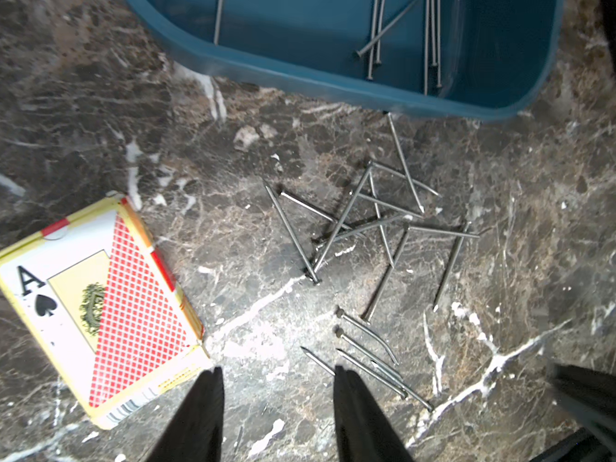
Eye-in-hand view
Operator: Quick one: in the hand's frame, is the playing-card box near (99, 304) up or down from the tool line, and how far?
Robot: Shift 27 mm down.
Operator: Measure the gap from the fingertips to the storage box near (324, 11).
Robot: It's 204 mm.
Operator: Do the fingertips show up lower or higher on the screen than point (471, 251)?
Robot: The fingertips are lower in the 2D image.
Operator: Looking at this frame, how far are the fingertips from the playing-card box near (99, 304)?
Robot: Looks like 115 mm.
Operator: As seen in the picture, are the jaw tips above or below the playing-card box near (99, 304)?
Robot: In the picture, the jaw tips are below the playing-card box near (99, 304).
